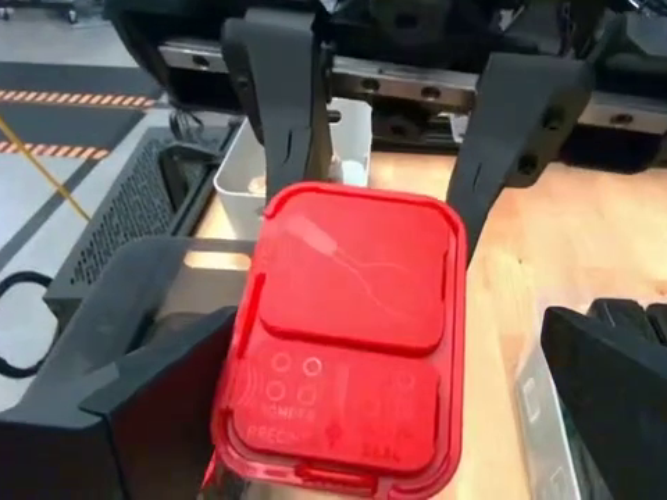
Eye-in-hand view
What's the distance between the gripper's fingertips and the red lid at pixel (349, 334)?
approx. 1.0 inches

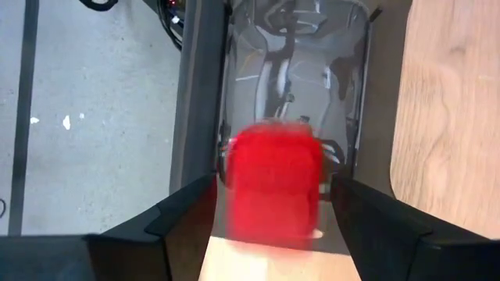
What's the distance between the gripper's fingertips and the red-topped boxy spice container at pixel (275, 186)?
approx. 1.3 inches

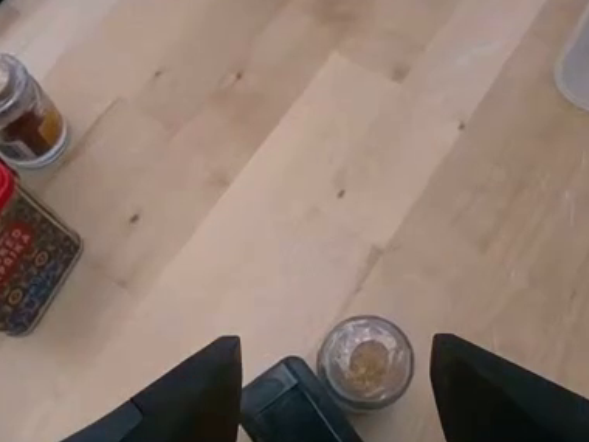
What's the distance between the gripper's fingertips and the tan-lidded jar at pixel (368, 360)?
approx. 3.8 inches

